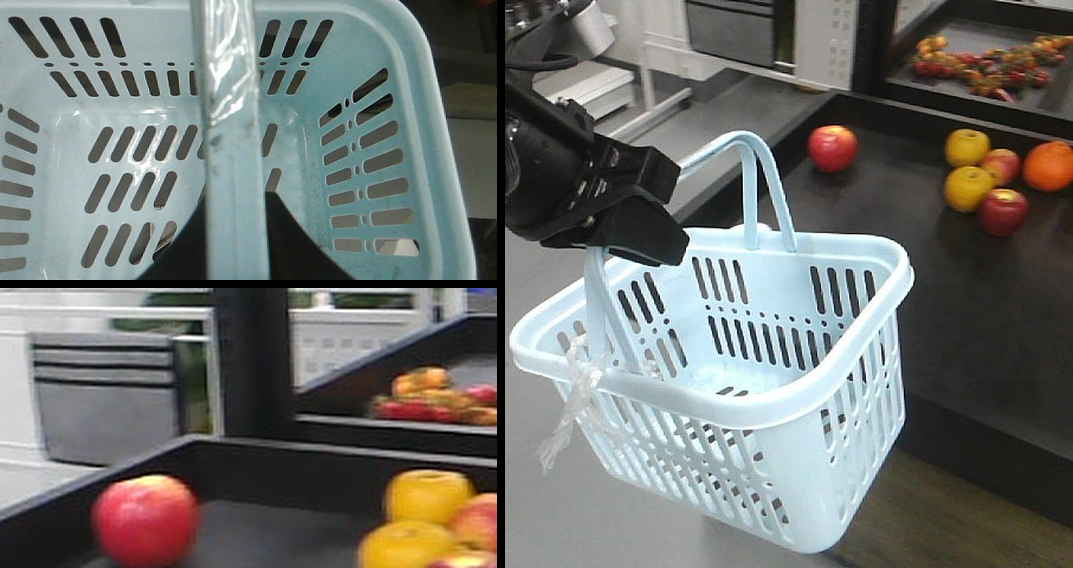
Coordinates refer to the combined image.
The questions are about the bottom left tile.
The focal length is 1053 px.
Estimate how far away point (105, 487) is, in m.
1.087
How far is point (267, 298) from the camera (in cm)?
120.0
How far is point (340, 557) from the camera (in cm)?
101.2
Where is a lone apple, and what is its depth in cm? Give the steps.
Pixel: (147, 519)
Opposite edges: (96, 535), (198, 512)
Size in pixels = sqrt((198 - 96)^2 + (535 - 512)^2) = 105 px
Real size: about 9.7 cm
Distance from the camera = focal length * real size / size in pixels = 1053 * 9.7 / 105 = 97.3 cm
